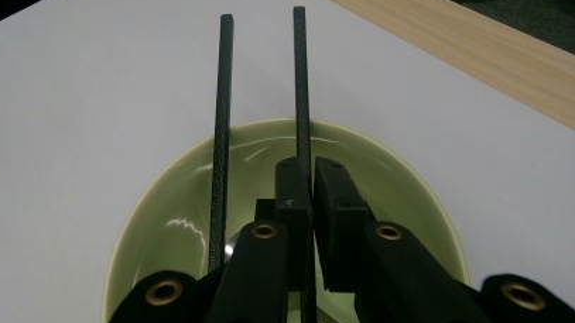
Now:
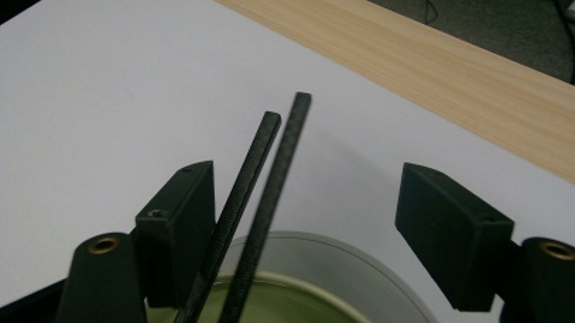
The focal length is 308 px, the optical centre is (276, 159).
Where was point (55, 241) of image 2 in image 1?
[127, 140]
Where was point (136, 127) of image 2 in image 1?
[196, 61]
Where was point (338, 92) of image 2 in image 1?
[371, 45]
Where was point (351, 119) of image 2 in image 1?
[381, 66]
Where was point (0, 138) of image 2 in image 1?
[83, 63]
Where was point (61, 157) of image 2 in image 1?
[133, 79]
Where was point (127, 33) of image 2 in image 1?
out of view
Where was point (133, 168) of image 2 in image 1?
[193, 91]
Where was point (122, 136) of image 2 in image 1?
[184, 66]
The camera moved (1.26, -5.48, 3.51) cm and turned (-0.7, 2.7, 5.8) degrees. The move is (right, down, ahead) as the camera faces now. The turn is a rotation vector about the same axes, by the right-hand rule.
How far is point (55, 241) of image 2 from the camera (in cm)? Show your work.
Same point in image 1: (127, 140)
Lens distortion: small
Without the rotation = (127, 140) rotated by (0.7, -2.7, -5.8) degrees = (107, 152)
Parallax in y = 152 − 241 = -89 px
Pixels from centre = 152 − 159 = -7 px
Depth = (focal length × move down − pixels from centre × move ahead) / parallax = (308 × (-5.48) − (-7) × 3.51) / (-89) = (-1687.84 − (-24.57)) / (-89) = -1663.27 / (-89) = 18.7 cm
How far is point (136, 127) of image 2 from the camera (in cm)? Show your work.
Same point in image 1: (196, 61)
Lens distortion: small
Without the rotation = (196, 61) rotated by (0.7, -2.7, -5.8) degrees = (170, 65)
Parallax in y = 65 − 127 = -62 px
Pixels from centre = 65 − 159 = -94 px
Depth = (focal length × move down − pixels from centre × move ahead) / parallax = (308 × (-5.48) − (-94) × 3.51) / (-62) = (-1687.84 − (-329.94)) / (-62) = -1357.9 / (-62) = 21.9 cm
